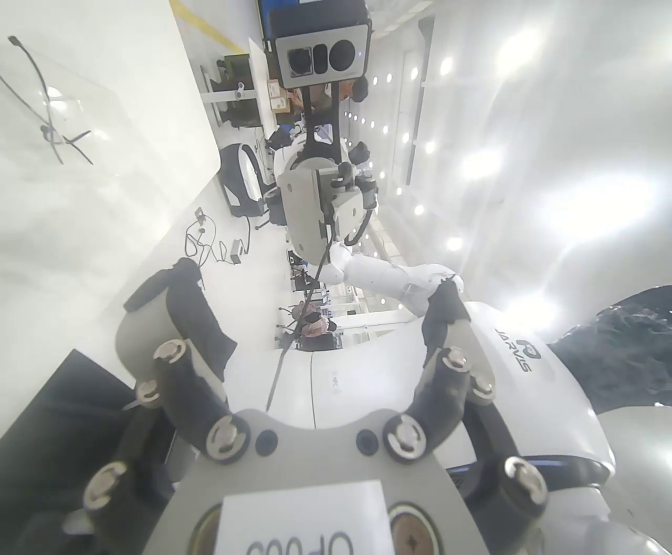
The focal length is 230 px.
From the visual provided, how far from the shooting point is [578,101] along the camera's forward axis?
2609 mm

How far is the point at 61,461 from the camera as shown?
0.456 m

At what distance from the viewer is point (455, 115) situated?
4.076 m

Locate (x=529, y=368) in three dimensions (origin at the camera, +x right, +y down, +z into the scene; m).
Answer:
(0.293, 0.132, 0.333)

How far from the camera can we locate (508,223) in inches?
138.42

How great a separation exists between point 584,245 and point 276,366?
3.963m

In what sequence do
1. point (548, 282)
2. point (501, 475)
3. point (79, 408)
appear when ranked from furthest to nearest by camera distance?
point (548, 282) → point (79, 408) → point (501, 475)

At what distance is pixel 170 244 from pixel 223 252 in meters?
0.782

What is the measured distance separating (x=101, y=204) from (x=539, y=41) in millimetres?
4747

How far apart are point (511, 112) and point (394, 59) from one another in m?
3.524

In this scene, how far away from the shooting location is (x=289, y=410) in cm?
36.2

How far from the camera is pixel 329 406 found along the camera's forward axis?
365 millimetres

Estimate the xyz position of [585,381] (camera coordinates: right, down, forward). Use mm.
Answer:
(461, 185, 412)

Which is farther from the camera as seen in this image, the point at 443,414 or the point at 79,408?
the point at 79,408

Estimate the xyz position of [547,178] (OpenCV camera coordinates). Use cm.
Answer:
(285.4, -123.4, 297.6)

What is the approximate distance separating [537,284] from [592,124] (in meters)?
1.913

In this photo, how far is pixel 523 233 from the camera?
3335mm

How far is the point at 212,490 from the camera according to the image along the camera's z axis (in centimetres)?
5.1

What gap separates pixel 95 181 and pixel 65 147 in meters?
0.039

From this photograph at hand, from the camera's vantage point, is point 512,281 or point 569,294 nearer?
point 569,294

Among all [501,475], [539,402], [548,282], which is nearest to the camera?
[501,475]

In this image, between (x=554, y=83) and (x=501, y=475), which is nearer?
(x=501, y=475)

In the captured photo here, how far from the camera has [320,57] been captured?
16.3 cm
